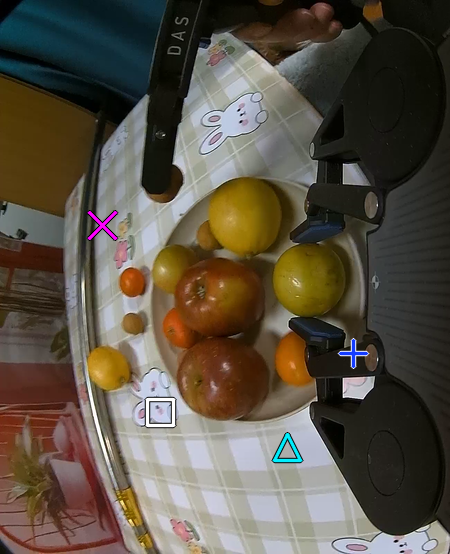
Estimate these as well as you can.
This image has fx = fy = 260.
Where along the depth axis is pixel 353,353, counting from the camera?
7.0 cm

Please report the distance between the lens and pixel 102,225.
40.8 cm

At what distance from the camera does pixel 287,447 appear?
17.7 cm

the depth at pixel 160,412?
26.4 cm

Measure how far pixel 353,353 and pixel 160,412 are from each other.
26.4 cm

